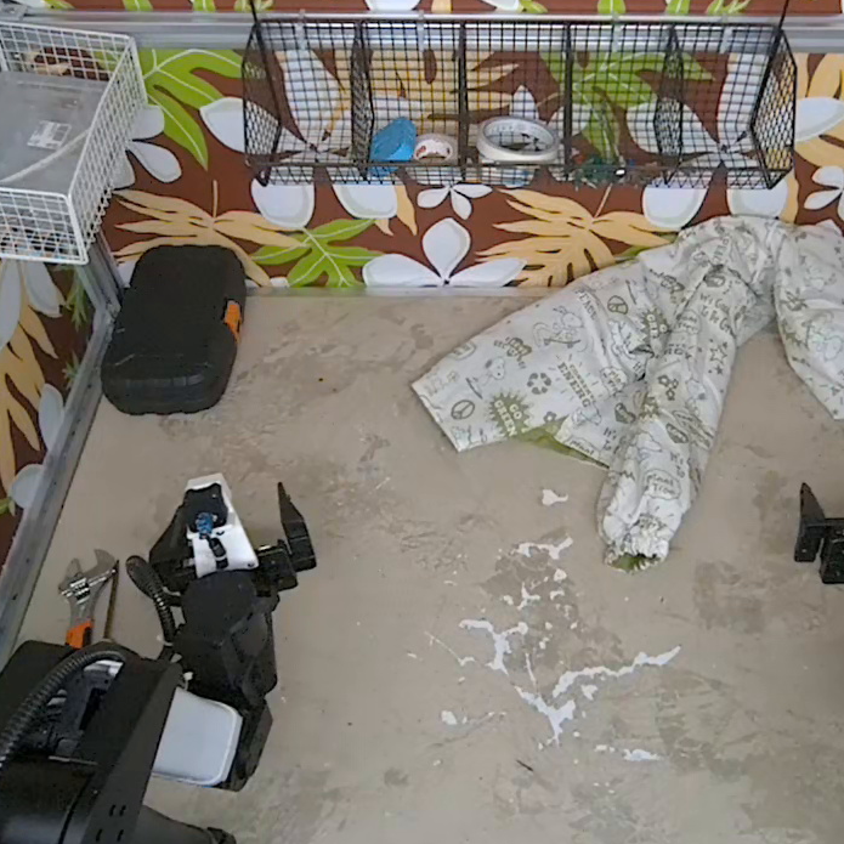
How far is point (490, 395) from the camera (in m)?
1.088
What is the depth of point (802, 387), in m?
1.128
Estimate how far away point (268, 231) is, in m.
1.190
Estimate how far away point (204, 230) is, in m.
1.191
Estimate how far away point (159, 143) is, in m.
1.083
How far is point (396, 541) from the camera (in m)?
0.994
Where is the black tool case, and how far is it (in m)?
(179, 318), 1.124 m
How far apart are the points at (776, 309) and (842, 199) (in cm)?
18.5
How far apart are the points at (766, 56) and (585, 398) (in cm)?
42.9
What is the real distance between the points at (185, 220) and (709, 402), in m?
0.717
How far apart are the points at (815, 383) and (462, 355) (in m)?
0.446
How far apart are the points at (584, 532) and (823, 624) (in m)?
0.267
